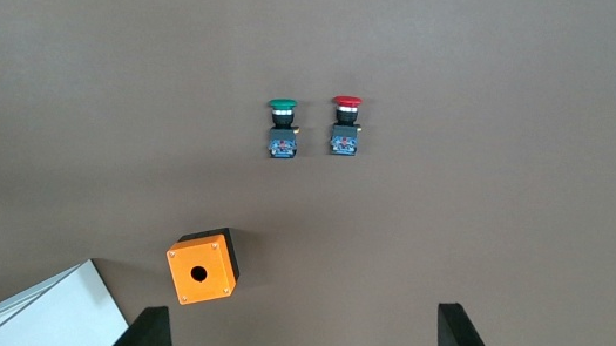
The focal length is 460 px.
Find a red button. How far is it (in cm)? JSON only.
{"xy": [344, 101], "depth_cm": 61.5}
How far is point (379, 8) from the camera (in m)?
0.62
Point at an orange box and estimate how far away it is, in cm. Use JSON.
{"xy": [203, 262], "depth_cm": 60.6}
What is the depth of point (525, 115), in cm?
63.8
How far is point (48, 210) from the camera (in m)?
0.66
